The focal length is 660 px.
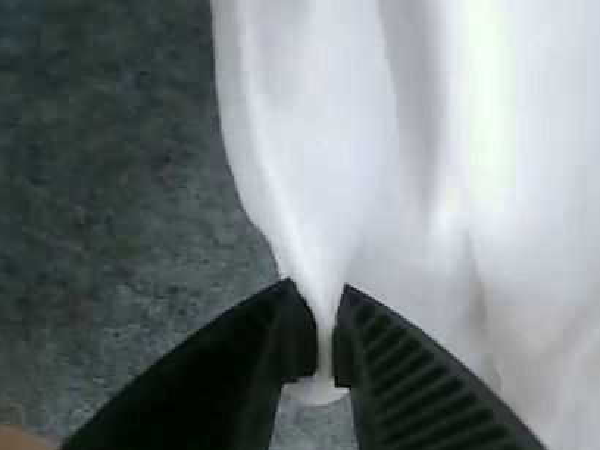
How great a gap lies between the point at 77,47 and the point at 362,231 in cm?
6.9

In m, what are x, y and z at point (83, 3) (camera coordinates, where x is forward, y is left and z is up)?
(0.132, 0.042, 0.043)

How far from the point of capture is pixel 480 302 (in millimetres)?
147

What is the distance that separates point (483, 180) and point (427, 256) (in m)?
0.02

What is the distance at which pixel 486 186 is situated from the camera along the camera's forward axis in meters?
0.14

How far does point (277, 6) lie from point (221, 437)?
7.6cm

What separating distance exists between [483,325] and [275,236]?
52 millimetres

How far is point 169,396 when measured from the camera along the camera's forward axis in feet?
0.33

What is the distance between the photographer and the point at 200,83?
13.8 centimetres

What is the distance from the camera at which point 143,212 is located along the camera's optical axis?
15.5 centimetres

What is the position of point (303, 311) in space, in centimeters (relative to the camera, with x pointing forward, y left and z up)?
(12.5, -0.1, -1.6)

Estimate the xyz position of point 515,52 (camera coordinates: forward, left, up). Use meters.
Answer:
(0.124, -0.042, 0.033)

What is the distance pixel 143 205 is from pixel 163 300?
26 millimetres

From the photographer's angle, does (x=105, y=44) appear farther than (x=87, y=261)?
No

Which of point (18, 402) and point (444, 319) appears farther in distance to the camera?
point (18, 402)

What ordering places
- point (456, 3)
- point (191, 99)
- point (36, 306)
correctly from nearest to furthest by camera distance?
point (456, 3)
point (191, 99)
point (36, 306)

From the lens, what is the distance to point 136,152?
0.15 metres

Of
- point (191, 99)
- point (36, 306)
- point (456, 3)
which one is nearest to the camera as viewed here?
point (456, 3)

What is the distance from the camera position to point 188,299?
166mm

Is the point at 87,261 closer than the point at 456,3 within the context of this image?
No

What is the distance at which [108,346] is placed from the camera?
174 millimetres

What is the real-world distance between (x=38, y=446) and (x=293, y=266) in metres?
0.10

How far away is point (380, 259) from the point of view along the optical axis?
143mm
